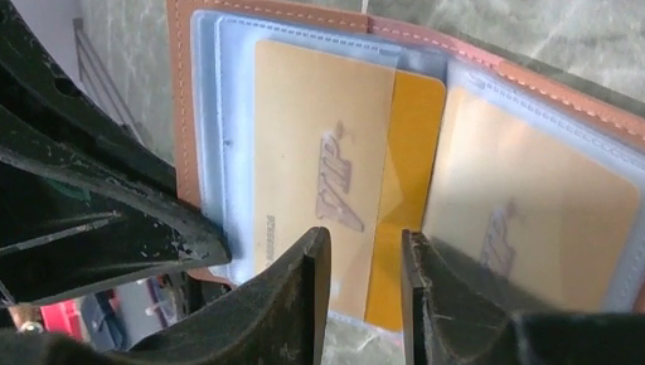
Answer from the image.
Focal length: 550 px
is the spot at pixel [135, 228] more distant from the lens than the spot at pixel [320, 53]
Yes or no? yes
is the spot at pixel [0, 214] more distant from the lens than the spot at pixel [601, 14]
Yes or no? yes
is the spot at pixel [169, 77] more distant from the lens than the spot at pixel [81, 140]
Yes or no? yes
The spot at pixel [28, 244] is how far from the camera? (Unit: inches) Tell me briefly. Roughly 7.7 inches.
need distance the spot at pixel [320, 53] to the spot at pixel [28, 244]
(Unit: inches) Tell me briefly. approx 4.8 inches
